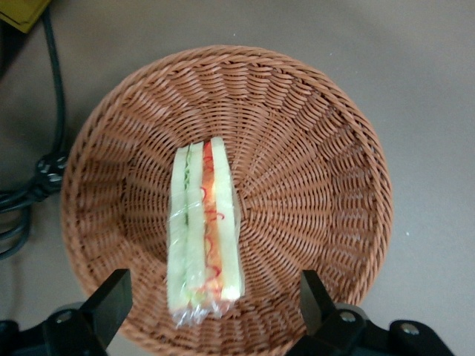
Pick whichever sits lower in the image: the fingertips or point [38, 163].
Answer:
the fingertips
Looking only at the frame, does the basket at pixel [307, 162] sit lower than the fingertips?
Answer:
no
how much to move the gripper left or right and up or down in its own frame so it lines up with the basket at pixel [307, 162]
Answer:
8.2cm to the right, 4.9cm up
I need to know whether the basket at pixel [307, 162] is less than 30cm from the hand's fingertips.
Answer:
yes
